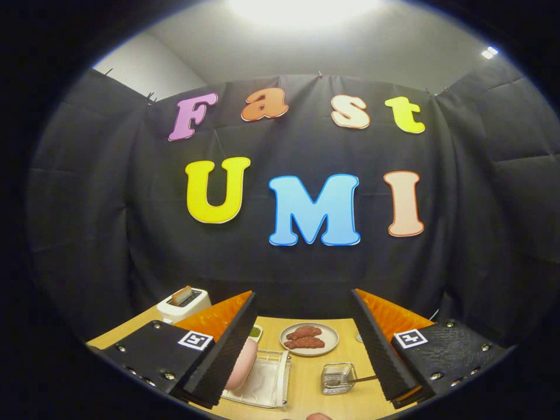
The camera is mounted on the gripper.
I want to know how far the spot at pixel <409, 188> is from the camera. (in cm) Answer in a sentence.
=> The distance from the camera to the spot at pixel <409, 188> is 63cm.
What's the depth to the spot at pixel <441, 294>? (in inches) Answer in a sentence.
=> Measured from the camera, the spot at pixel <441, 294> is 22in away.
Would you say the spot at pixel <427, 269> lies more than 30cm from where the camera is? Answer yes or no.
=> yes
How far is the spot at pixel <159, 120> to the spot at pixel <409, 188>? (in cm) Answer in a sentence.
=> Measured in 3D, the distance from the spot at pixel <159, 120> to the spot at pixel <409, 188> is 132cm.
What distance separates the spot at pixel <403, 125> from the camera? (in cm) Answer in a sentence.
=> The spot at pixel <403, 125> sits 66cm from the camera.
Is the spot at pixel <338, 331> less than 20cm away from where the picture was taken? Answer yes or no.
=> no
